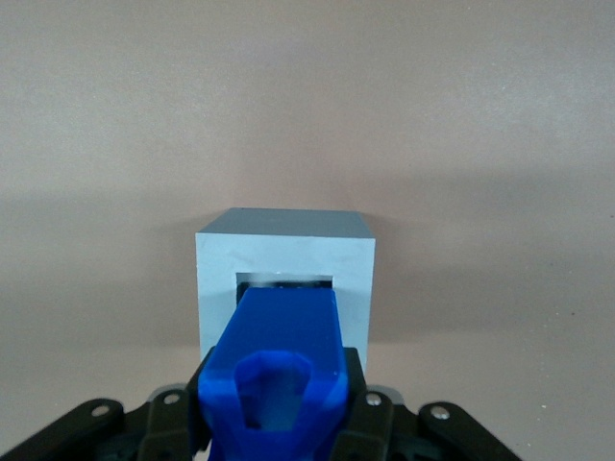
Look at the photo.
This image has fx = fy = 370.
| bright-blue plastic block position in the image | (279, 360) |
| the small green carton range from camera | not in view |
